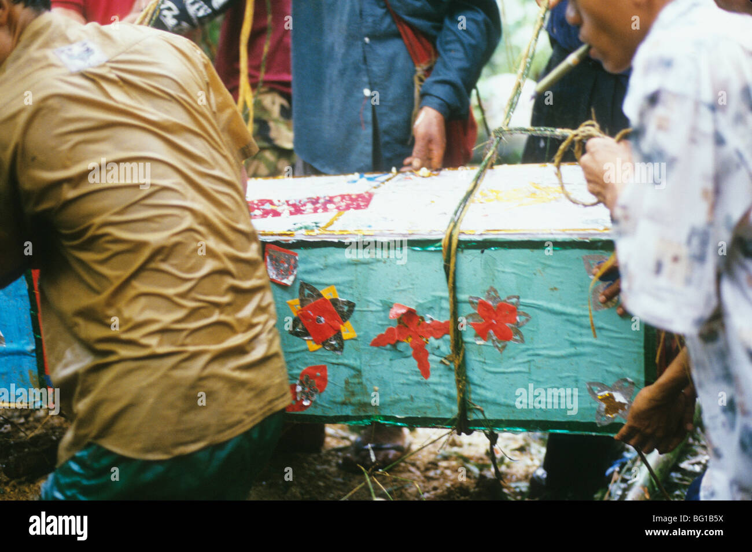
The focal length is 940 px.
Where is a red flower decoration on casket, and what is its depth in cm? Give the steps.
Pixel: (412, 334)
Edge pixels: (389, 316), (426, 343)
Apparent size = sqrt((426 - 389)**2 + (343 - 316)**2) = 46 px
True size ~ 8.9 cm
Distance = focal length * true size / apparent size = 940 * 8.9 / 46 = 181.9 cm
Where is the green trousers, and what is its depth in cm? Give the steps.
Pixel: (168, 474)
Edge pixels: (41, 489), (269, 456)
Apparent size = sqrt((269 - 41)**2 + (489 - 456)**2) = 230 px
True size ~ 36.1 cm
Distance = focal length * true size / apparent size = 940 * 36.1 / 230 = 147.5 cm
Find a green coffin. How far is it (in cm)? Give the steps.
Pixel: (412, 288)
Edge pixels: (268, 258), (653, 348)
Apparent size = sqrt((653 - 268)**2 + (348 - 258)**2) = 395 px
True size ~ 76.0 cm
Distance = focal length * true size / apparent size = 940 * 76.0 / 395 = 180.9 cm
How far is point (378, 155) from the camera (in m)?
2.509
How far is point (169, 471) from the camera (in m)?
1.467
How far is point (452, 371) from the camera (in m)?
1.809
